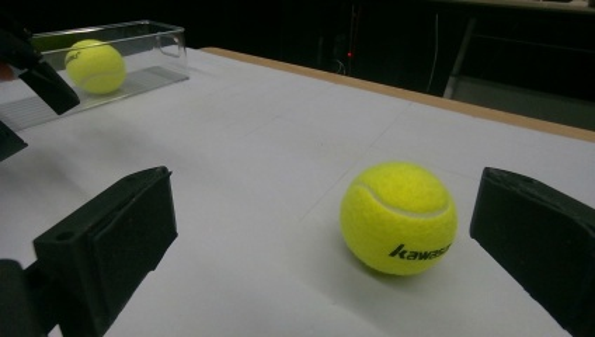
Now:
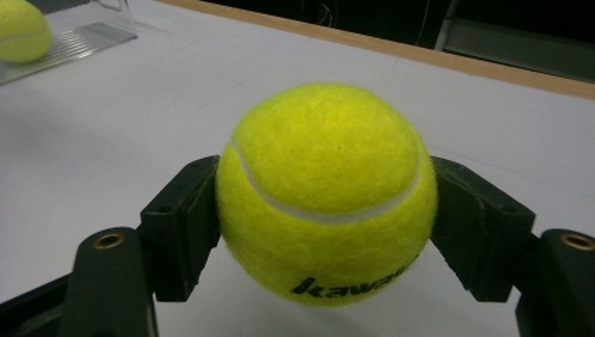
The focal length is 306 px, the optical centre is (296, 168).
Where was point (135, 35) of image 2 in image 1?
[187, 77]
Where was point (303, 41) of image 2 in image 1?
[329, 86]
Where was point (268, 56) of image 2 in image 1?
[301, 97]
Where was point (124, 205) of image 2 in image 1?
[193, 201]
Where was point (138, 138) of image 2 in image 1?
[199, 154]
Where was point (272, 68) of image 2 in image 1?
[305, 105]
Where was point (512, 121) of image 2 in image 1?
[512, 153]
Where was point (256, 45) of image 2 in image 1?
[289, 88]
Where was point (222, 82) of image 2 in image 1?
[264, 114]
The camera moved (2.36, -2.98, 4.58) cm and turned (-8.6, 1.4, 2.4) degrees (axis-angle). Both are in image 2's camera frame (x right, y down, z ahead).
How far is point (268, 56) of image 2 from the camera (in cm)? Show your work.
In image 1: (301, 97)
Lens distortion: small
Corrected for the turn = (301, 97) rotated by (8.6, -1.4, -2.4) degrees = (289, 46)
Disparity in x = 289 - 268 = 21 px
Pixels from centre = 289 - 296 = -7 px
Depth = (focal length * move right - pixels from centre * move ahead) / disparity = (306 * 2.36 - (-7) * 4.58) / 21 = (722.16 - (-32.06)) / 21 = 754.22 / 21 = 35.9 cm
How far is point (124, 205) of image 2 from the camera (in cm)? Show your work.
In image 1: (193, 201)
Lens distortion: small
Corrected for the turn = (193, 201) rotated by (8.6, -1.4, -2.4) degrees = (186, 159)
Disparity in x = 186 - 124 = 62 px
Pixels from centre = 186 - 296 = -110 px
Depth = (focal length * move right - pixels from centre * move ahead) / disparity = (306 * 2.36 - (-110) * 4.58) / 62 = (722.16 - (-503.8)) / 62 = 1225.96 / 62 = 19.8 cm
